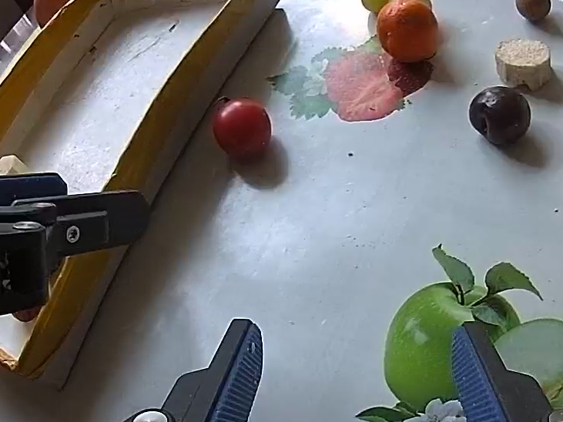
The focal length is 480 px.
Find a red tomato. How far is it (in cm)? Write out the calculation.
Location: (240, 122)
Edge pixels: (241, 98), (241, 159)
Size in pixels = 159 - 98 = 61 px
Actual size ≈ 3.1 cm
Distance = focal length × actual size / size in pixels = 480 × 3.1 / 61 = 24.4 cm
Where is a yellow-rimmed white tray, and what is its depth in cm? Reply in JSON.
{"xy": [108, 94], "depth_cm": 31.4}
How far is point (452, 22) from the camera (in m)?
0.270
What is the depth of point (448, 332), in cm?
17.0
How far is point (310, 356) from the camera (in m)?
0.177
